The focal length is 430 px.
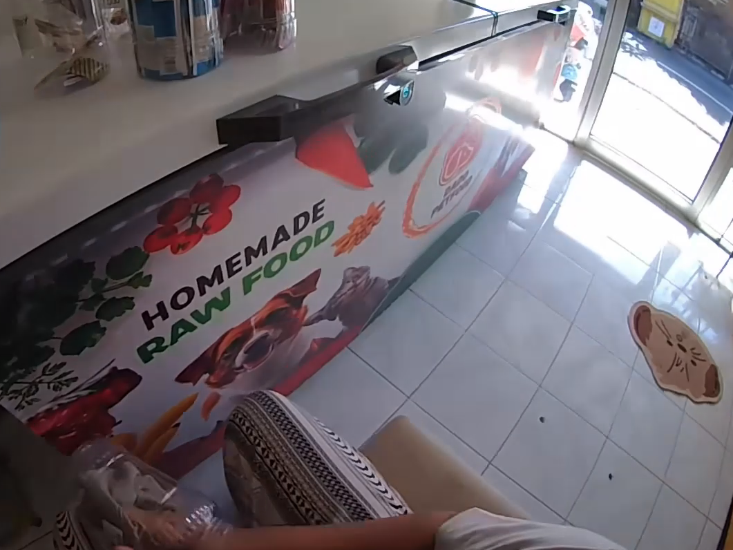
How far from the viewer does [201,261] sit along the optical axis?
0.483 metres

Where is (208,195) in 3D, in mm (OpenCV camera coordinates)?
(-169, -85, 427)

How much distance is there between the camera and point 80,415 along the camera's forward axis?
1.486 feet

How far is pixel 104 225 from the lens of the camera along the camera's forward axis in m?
0.340

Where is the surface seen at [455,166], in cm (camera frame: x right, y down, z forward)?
(22.9, -26.1, 102.1)

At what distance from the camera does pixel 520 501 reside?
93.3 centimetres

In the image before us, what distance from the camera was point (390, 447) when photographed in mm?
609

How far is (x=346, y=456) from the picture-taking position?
0.546 meters

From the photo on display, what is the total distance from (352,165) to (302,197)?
0.348 feet

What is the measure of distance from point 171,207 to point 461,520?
44.4 cm

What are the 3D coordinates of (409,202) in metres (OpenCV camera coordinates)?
(0.093, -0.151, 0.889)

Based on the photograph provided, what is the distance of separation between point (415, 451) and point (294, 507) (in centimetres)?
20.2

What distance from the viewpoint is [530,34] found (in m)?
1.043

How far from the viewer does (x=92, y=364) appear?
0.423 meters

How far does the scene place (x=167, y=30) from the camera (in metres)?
0.341

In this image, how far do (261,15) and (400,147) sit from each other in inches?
13.81
